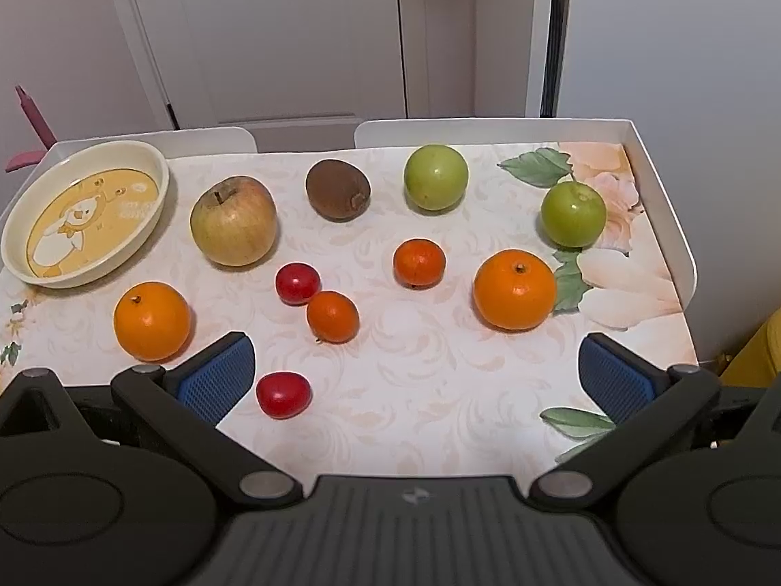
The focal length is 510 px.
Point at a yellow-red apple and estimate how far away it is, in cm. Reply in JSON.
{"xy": [234, 220], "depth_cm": 36.7}
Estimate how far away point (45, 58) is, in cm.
93.4
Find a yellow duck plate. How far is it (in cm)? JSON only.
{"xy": [87, 224], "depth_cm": 44.2}
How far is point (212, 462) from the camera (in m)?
0.061
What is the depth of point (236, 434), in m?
0.303
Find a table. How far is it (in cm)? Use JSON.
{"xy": [666, 207], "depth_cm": 38.0}
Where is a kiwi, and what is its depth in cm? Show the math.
Location: (337, 189)
Endpoints: (306, 191), (370, 191)
Span in pixels = 370 - 306 = 64 px
Real span: about 5.6 cm
Depth = focal length * real span / span in pixels = 510 * 5.6 / 64 = 44.6 cm
